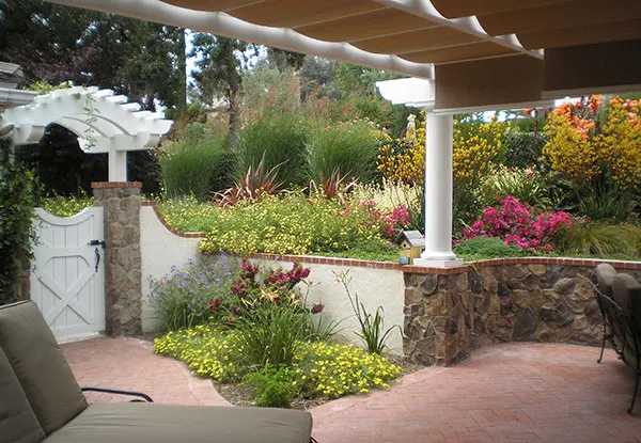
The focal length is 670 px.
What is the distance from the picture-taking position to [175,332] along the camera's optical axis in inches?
311

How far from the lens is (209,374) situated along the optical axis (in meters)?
6.40

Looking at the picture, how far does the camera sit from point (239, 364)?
6402mm

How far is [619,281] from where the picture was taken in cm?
541

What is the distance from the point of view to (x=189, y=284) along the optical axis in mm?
8172

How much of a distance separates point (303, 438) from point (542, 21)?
2941 millimetres

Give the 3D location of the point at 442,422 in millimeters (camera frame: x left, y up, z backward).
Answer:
(-934, -1533, -5137)

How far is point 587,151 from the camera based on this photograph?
9.86m

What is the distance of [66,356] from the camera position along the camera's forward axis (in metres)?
7.25

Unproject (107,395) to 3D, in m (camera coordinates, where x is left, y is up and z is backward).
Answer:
(1.90, -1.55, -6.01)

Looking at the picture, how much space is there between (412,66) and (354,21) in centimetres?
198

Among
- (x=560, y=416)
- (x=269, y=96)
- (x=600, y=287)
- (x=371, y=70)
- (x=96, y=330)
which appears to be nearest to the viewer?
(x=560, y=416)

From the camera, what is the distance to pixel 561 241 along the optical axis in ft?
28.2

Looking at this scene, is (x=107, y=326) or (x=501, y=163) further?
(x=501, y=163)

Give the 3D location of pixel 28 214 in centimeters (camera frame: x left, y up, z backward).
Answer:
(294, 8, -677)

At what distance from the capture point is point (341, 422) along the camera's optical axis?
16.9 ft

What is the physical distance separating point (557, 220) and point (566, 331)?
1.51m

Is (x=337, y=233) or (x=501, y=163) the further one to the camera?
(x=501, y=163)

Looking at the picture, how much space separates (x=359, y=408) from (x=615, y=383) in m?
2.43

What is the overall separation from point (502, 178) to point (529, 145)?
1648mm

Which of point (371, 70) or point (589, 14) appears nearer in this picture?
point (589, 14)

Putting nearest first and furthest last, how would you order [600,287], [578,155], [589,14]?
[589,14] < [600,287] < [578,155]

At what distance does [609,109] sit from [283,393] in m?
7.56
